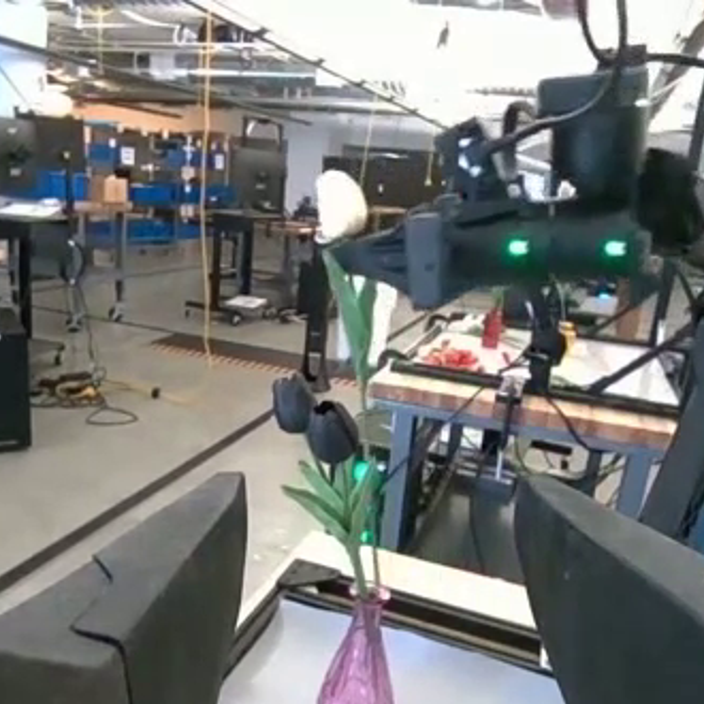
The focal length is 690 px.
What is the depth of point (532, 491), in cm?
9.8
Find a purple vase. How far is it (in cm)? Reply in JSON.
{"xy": [357, 685], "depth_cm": 58.2}
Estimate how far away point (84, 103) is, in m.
5.507
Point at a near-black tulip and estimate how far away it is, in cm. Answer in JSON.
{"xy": [333, 434], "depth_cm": 47.2}
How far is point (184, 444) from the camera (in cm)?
345.0
